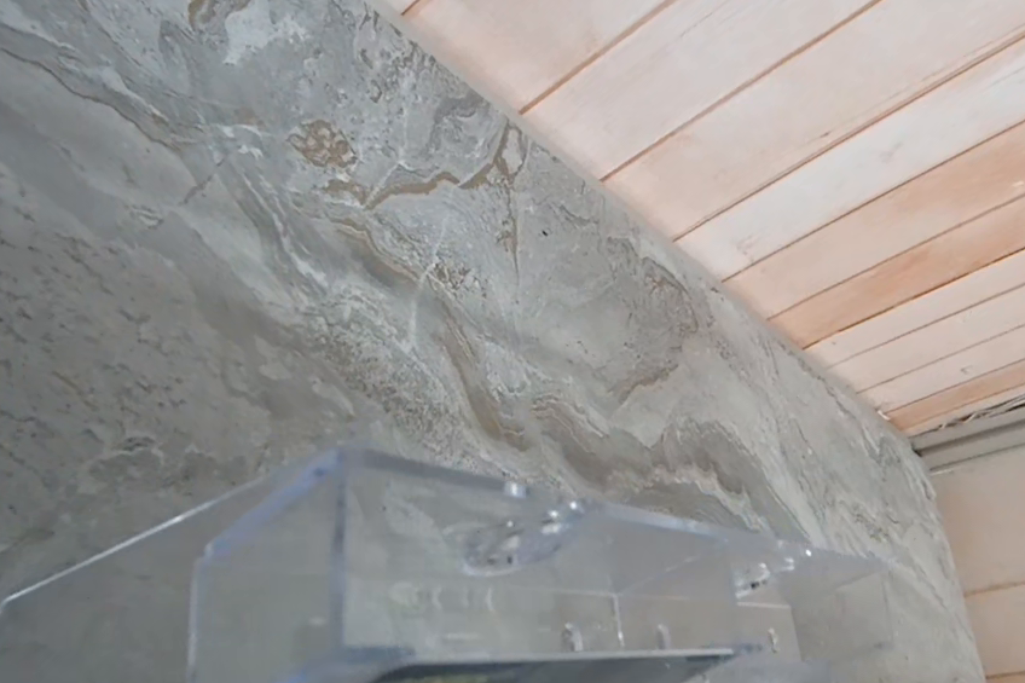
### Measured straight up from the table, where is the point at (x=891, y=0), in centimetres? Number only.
14.4

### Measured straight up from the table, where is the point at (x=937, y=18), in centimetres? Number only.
15.7

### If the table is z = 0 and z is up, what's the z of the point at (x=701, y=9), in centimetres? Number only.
7.5

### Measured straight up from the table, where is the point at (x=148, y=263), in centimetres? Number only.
0.0

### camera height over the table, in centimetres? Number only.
17.3

